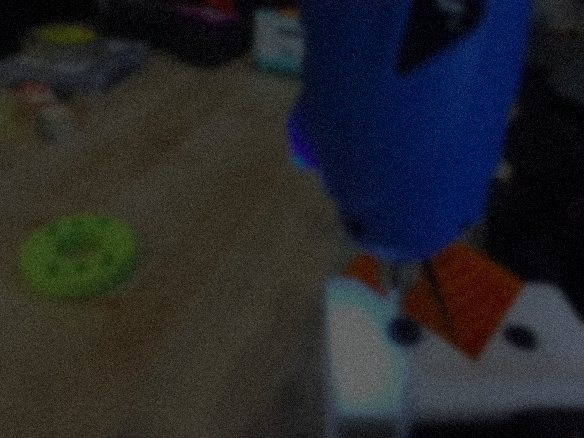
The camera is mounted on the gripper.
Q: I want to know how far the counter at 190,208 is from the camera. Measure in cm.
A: 46.1
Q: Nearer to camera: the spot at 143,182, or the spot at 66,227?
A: spot at 66,227
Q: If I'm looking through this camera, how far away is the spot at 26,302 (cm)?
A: 34.6
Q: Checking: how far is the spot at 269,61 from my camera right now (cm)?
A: 78.4
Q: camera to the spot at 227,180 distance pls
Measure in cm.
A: 51.0
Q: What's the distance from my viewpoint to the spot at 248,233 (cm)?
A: 43.8
